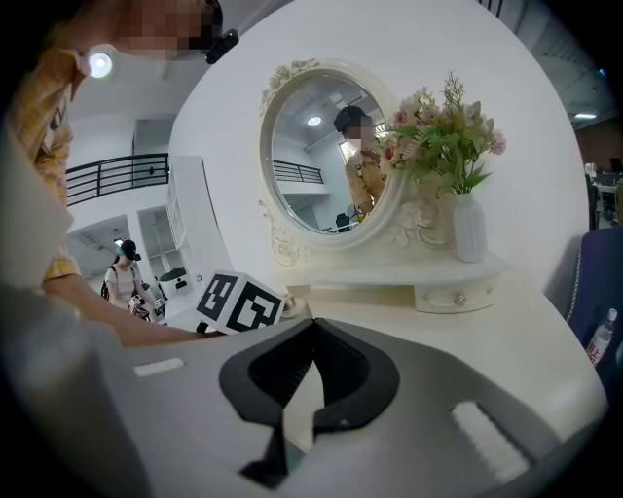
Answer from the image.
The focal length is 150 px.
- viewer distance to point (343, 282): 34.0 centimeters.
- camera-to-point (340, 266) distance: 45.6 centimeters.
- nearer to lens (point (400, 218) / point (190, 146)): Point (400, 218).
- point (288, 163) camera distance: 50.0 centimeters.
